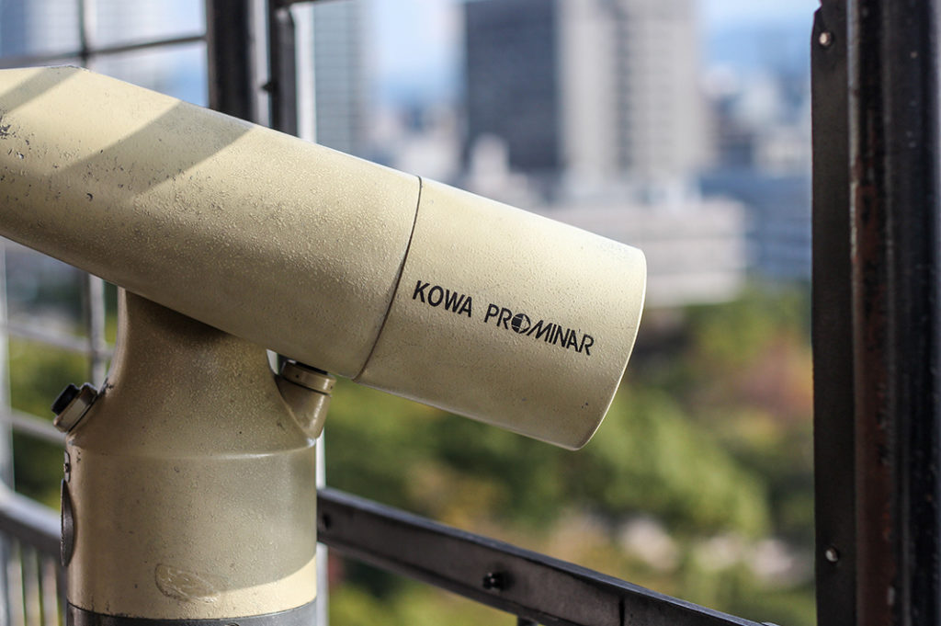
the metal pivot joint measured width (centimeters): 13.8
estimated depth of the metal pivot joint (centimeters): 85.0
